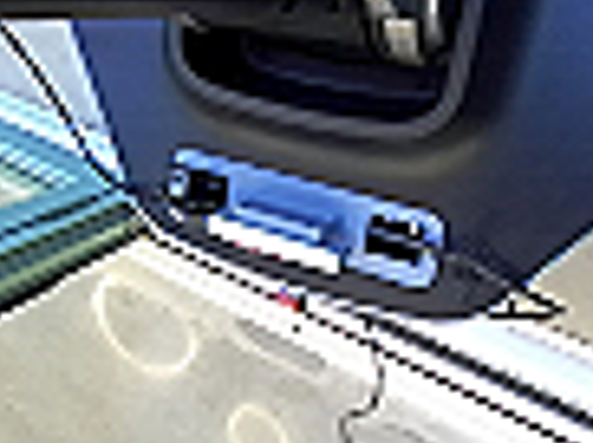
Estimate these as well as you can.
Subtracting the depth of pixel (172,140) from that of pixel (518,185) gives -0.13 m.
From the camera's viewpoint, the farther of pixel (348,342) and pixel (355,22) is pixel (348,342).
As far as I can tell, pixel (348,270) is 0.43 m from the camera.
